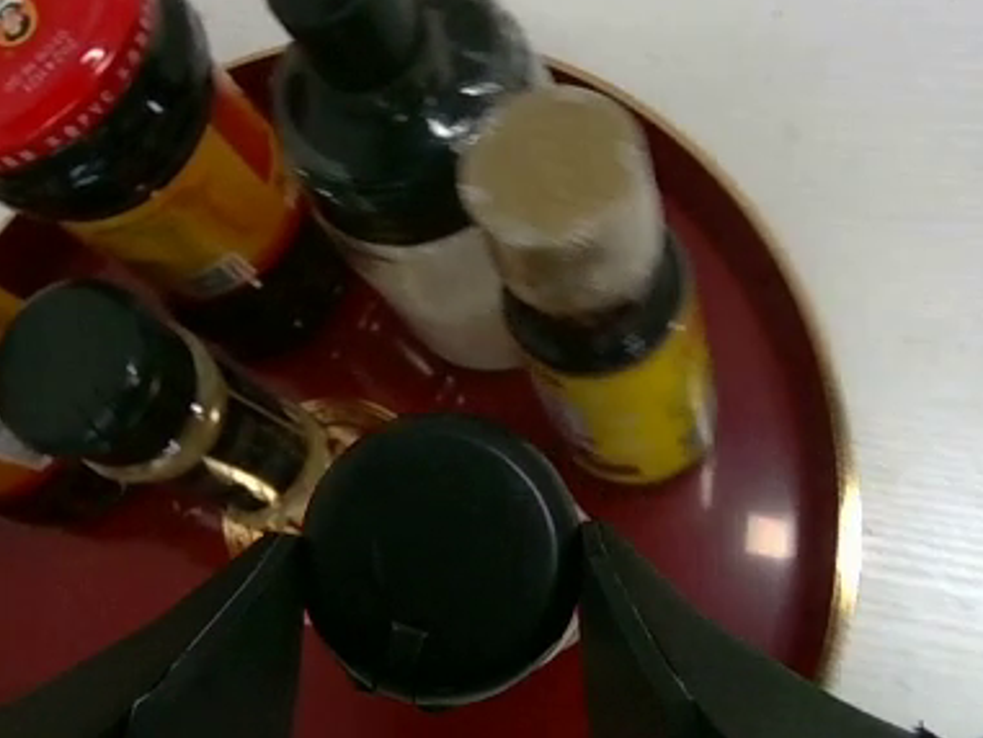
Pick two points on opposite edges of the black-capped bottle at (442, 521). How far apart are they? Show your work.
Actual span ≈ 4.2 cm
Opposite edges: (442, 414), (442, 708)
Span in pixels = 708 - 414 = 294 px
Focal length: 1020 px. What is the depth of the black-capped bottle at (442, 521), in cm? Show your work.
Depth = focal length × actual span / span in pixels = 1020 × 4.2 / 294 = 14.6 cm
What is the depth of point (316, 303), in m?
0.318
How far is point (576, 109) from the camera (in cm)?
15.4
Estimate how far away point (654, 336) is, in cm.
18.8
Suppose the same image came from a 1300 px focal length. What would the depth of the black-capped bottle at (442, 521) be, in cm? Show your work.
Depth = focal length × actual span / span in pixels = 1300 × 4.2 / 294 = 18.6 cm
